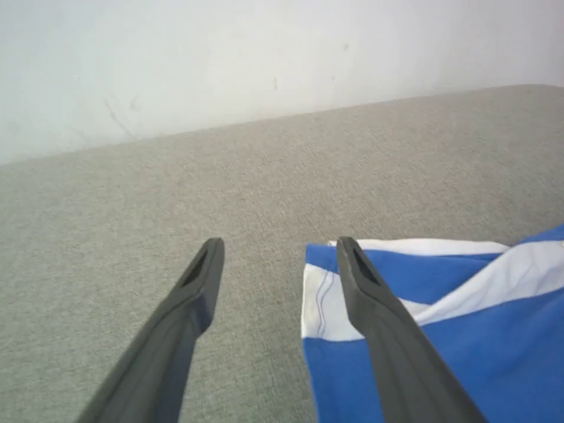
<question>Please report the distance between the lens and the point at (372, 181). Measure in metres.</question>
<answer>0.273 m</answer>
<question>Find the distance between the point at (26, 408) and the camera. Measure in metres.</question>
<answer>0.158 m</answer>
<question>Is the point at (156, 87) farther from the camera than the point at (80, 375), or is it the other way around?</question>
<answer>the point at (156, 87)</answer>
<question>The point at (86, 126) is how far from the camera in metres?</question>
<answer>0.457 m</answer>
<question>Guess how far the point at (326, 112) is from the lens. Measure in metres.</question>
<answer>0.381 m</answer>
